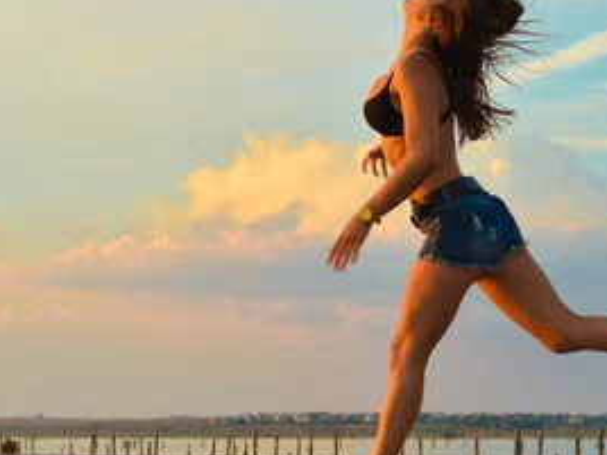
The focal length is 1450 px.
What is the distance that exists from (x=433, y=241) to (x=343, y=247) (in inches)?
17.0

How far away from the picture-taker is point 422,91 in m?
5.89

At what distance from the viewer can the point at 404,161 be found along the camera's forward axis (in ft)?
18.8

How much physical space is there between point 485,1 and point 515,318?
1302mm

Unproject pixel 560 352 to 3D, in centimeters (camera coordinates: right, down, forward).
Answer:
(104, 51, 601)

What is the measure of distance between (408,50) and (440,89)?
9.6 inches

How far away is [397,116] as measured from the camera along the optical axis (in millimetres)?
6174

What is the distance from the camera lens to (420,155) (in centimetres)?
574

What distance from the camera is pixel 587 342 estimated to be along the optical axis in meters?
5.93

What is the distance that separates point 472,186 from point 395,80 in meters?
0.55

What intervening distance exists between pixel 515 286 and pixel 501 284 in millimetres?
54

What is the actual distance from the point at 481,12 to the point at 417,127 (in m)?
0.62

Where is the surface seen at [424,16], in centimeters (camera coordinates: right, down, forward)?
(50, -87, 615)

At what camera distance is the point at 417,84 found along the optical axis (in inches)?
232

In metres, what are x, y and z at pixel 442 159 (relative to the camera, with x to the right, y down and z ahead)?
(0.56, -0.27, 5.94)

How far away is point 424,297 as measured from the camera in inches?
229

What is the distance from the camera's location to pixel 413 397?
19.4 feet

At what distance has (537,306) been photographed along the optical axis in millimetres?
5932
